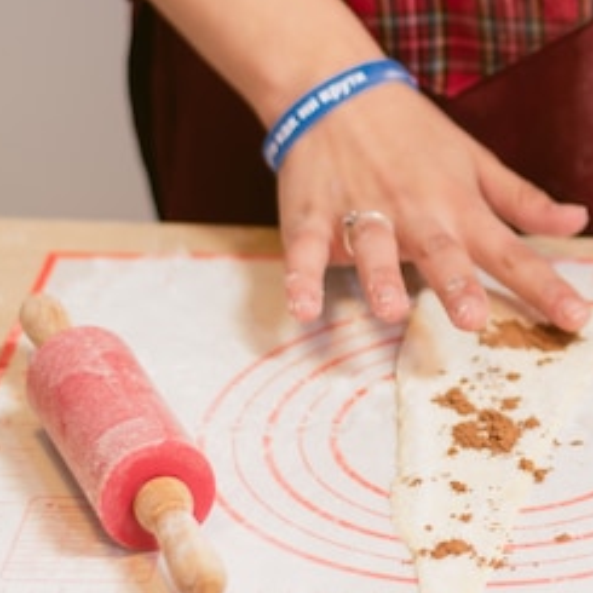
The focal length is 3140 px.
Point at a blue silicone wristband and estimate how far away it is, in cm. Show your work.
Location: (327, 102)
Edges: (262, 151), (395, 59)
Size in the image = √((395 − 262)² + (151 − 59)²) = 162 px
Actual size ≈ 7.1 cm
Distance from the camera = focal length × actual size ÷ size in the image = 3140 × 7.1 ÷ 162 = 137.6 cm
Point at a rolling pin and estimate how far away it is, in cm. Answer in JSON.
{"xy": [122, 444], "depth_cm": 115.1}
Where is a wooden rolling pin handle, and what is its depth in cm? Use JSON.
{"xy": [180, 538], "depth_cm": 110.3}
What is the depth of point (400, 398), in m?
1.250
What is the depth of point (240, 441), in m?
1.219
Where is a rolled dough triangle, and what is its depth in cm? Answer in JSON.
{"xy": [482, 434], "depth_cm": 121.9}
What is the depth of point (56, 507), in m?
1.179
